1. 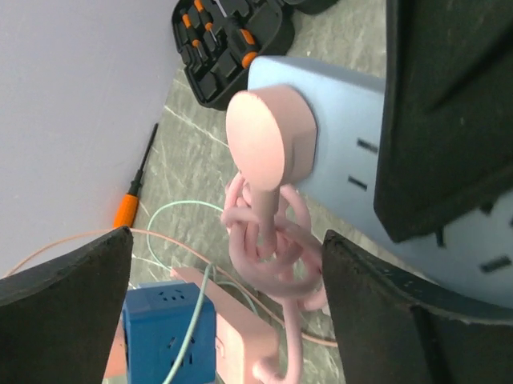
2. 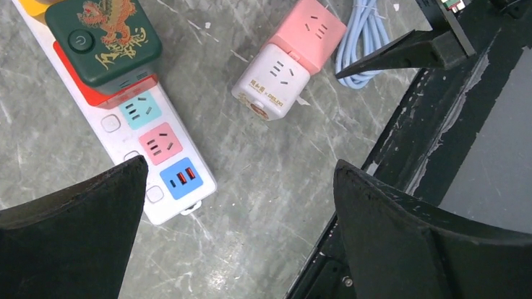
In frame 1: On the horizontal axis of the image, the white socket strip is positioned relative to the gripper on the right.
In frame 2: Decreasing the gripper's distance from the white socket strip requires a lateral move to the left.
